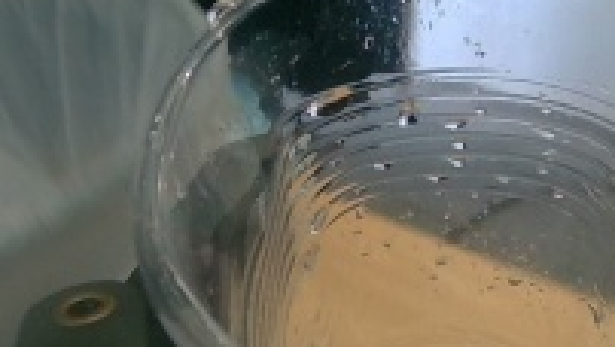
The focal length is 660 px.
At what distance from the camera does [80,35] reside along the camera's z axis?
30.6 cm

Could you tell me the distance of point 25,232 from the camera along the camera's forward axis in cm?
33.0

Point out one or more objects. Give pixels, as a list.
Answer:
- cup [500,235]

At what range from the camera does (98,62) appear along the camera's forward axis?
1.002ft

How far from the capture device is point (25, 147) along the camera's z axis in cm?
32.8

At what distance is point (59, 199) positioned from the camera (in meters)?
0.333

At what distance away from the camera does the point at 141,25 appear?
0.928 feet
